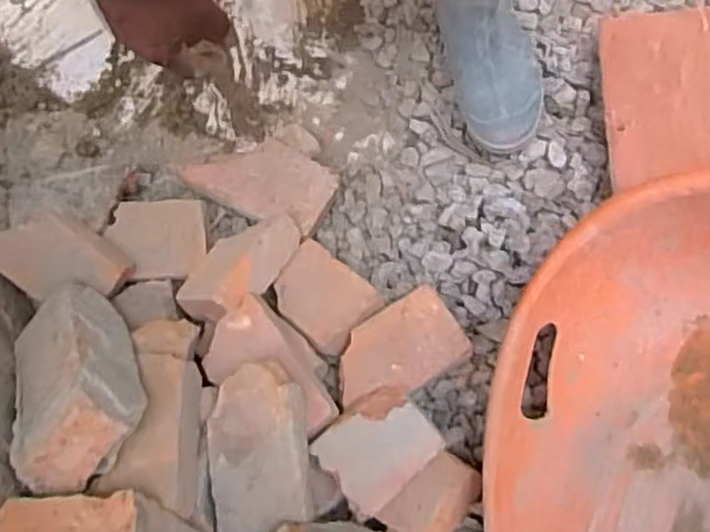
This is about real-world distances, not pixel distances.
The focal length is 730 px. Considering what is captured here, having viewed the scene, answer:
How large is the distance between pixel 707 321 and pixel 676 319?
0.027 metres

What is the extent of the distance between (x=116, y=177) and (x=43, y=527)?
42.8 centimetres

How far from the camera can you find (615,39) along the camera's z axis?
2.671ft

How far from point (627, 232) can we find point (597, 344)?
10.8cm

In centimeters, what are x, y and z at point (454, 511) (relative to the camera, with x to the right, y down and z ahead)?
(9.2, 22.5, 68.0)

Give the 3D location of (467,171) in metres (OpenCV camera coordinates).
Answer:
(0.134, -0.113, 0.863)

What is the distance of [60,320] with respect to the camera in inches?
27.09

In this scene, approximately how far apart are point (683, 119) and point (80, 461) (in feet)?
2.137

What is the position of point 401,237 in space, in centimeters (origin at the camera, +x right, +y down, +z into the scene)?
(5.5, -3.4, 85.7)

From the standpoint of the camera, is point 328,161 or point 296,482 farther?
point 328,161

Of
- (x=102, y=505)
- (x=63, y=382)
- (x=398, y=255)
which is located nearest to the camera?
(x=102, y=505)

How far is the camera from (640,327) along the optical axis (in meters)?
0.665

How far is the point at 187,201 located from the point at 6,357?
0.817ft

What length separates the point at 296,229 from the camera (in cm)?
82.7

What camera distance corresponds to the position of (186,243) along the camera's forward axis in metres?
0.835

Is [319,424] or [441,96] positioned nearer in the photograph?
[319,424]

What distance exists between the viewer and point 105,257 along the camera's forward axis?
811 millimetres

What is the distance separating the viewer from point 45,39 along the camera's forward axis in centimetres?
93.0

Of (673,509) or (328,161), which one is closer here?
(673,509)

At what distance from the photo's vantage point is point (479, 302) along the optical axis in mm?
798

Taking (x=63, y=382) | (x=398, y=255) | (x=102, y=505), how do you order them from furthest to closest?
(x=398, y=255)
(x=63, y=382)
(x=102, y=505)

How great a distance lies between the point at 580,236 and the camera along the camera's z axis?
2.000 ft

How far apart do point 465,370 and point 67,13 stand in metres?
0.666
